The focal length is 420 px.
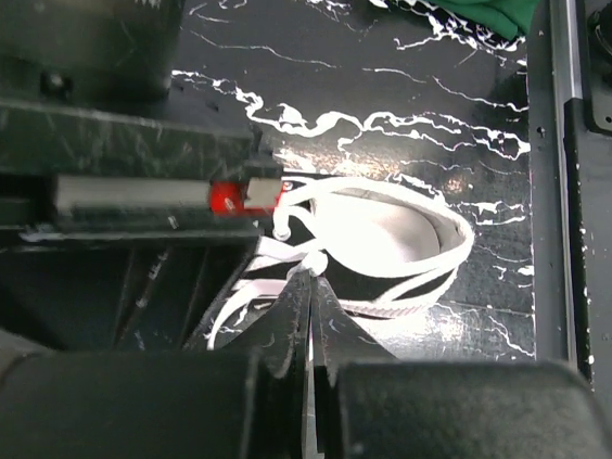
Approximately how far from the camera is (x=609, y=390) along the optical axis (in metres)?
0.297

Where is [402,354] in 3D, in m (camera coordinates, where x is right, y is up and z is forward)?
(0.065, -0.085, 0.284)

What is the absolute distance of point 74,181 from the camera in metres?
0.071

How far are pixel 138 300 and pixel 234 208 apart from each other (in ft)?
0.131

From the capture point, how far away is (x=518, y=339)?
299mm

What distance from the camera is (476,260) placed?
0.311m

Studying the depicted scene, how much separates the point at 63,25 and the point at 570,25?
45.9cm

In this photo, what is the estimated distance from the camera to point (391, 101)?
1.104 ft

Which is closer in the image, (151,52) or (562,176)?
(151,52)

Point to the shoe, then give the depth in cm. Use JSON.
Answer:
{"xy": [404, 239], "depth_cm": 26.8}

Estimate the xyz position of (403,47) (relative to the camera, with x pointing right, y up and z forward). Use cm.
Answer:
(8.2, 15.3, 35.3)

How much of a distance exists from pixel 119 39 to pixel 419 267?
17.7 centimetres

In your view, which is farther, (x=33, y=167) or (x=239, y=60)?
(x=239, y=60)

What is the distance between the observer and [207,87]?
0.315 meters

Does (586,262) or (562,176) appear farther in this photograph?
(562,176)

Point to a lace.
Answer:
(296, 254)

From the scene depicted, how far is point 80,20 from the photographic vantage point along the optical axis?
0.066 m

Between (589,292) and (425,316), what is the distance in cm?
13.7

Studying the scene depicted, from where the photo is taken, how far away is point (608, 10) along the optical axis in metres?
0.365
